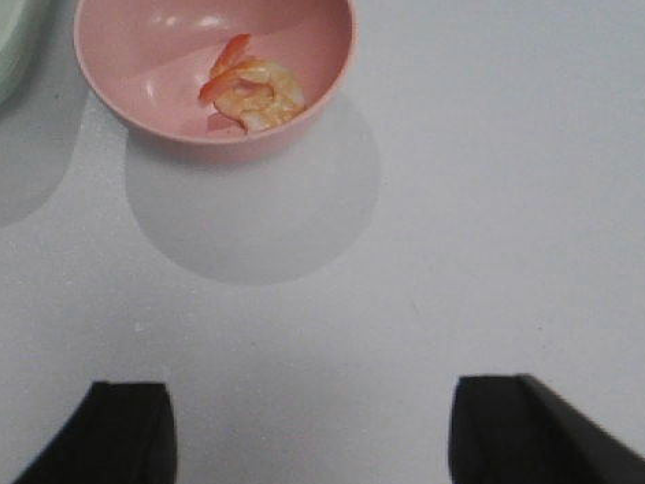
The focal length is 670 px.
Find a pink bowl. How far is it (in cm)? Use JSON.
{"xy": [159, 10], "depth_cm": 35.8}
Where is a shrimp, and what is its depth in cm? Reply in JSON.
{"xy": [256, 92], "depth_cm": 35.3}
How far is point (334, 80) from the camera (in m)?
0.313
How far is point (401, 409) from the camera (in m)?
0.314
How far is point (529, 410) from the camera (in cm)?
9.7
